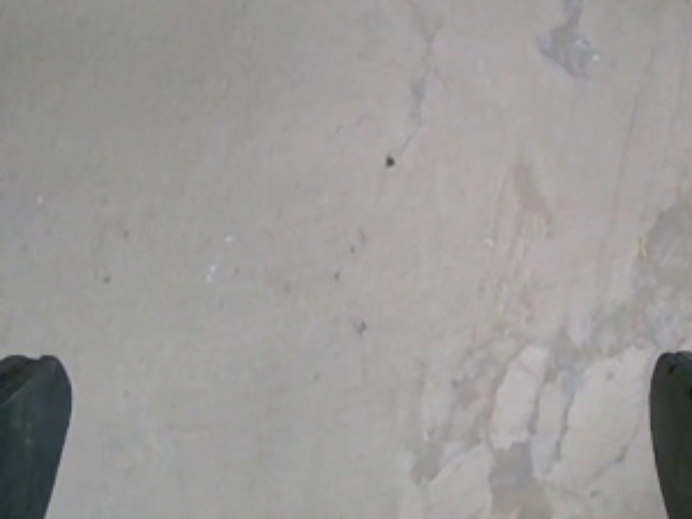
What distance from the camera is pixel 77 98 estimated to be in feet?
0.876

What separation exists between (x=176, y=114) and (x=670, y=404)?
0.610 ft

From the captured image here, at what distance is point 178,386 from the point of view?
11.54 inches

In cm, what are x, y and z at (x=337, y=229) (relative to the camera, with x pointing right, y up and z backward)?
(-0.2, 1.0, -32.4)

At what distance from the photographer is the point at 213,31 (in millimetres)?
290

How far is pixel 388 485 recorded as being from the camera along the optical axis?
345 mm

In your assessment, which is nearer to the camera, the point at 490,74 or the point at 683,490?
the point at 683,490

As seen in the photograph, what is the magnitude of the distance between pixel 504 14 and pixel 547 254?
9.5 centimetres

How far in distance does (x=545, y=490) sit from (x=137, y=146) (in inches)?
8.65

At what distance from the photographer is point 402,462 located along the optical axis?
0.349 meters

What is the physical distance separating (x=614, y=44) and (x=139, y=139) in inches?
8.65

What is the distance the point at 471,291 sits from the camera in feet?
1.196

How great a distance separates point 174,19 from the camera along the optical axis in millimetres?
282

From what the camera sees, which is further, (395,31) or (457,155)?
(457,155)

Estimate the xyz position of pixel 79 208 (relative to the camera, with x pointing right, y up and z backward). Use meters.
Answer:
(-0.071, 0.014, -0.270)

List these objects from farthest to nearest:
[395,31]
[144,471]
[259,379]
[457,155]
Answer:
[457,155], [395,31], [259,379], [144,471]

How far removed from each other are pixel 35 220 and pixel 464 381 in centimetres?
17.0

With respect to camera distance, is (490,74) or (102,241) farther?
(490,74)

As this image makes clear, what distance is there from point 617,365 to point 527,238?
3.19 inches

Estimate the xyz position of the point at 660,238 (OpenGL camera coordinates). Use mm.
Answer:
(141, 9, -436)

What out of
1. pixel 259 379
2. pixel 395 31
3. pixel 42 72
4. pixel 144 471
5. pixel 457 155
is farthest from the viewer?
pixel 457 155

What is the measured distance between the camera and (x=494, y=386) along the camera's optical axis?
1.231 feet

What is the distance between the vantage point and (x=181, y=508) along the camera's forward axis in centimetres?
29.6
